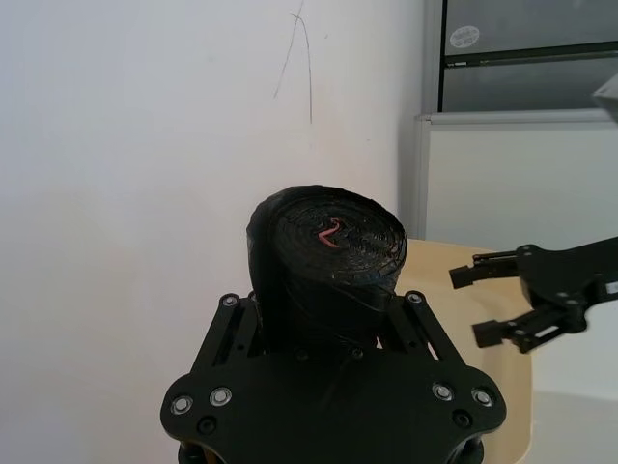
Q1. What's the camera depth reading for pixel column 457, row 221?
a) 1.510 metres b) 2.651 metres c) 0.490 metres d) 0.861 metres
A1. d

Q2. I want to know how far pixel column 563, row 84 is from the camera.
a) 1.832 metres b) 0.608 metres c) 1.056 metres
A2. c

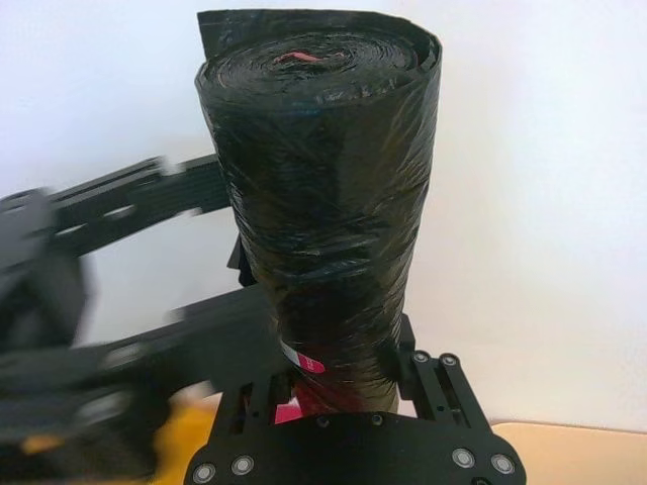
Q3. What's the camera depth reading for pixel column 70, row 29?
a) 0.219 metres b) 0.138 metres
A3. a

Q4. I want to know how far pixel column 447, row 67 is from the camera.
a) 0.197 metres b) 0.409 metres
A4. a

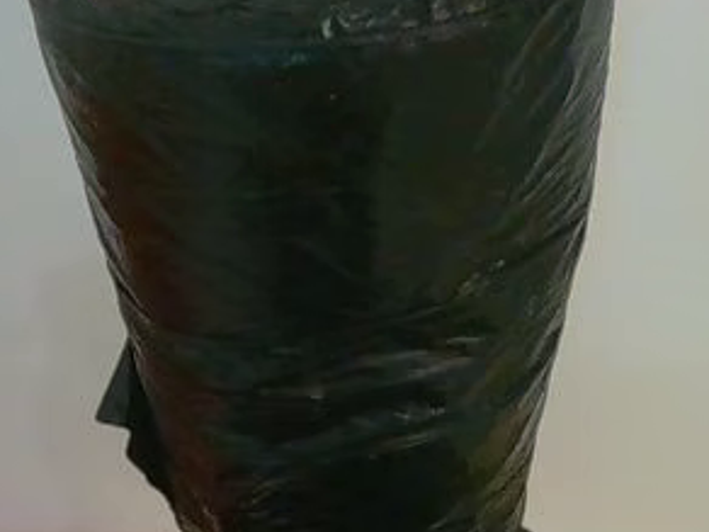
Q5. What's the camera depth reading for pixel column 673, row 484?
a) 0.606 metres b) 0.282 metres
A5. b

Q6. I want to know how far pixel column 86, row 467 is from the camera.
a) 0.102 metres b) 0.299 metres c) 0.512 metres d) 0.175 metres
A6. b

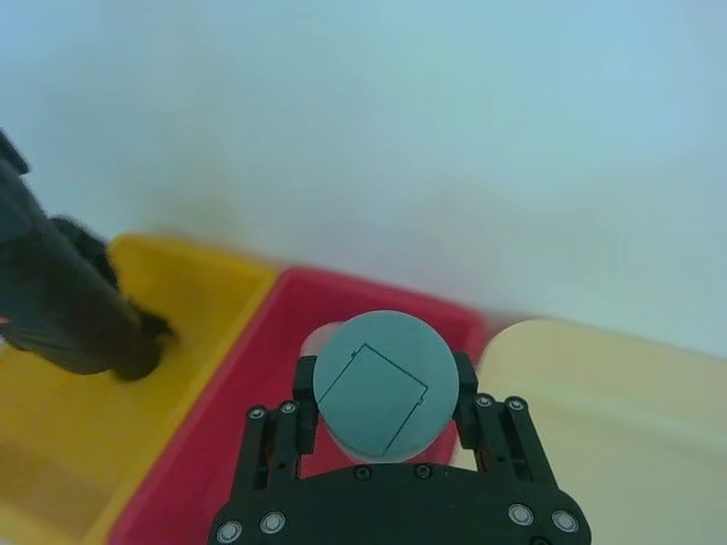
Q7. What's the camera depth reading for pixel column 34, row 432?
a) 0.377 metres b) 0.179 metres c) 0.260 metres
A7. a

Q8. I want to know how far pixel column 97, row 82 is from the camera.
a) 0.189 metres b) 0.352 metres
A8. b

